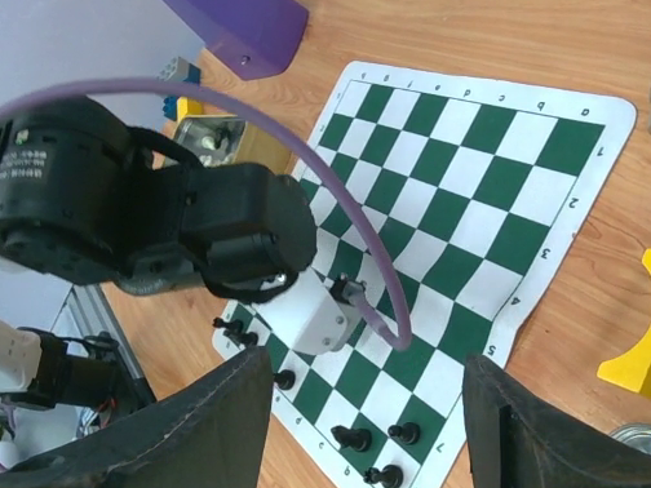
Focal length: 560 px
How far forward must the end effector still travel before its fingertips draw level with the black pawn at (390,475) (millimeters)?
~68 mm

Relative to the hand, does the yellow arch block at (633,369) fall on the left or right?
right

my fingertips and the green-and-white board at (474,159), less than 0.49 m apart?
yes

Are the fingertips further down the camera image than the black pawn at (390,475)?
no

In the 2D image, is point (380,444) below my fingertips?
yes

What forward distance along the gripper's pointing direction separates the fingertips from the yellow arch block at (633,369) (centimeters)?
~7.0 cm

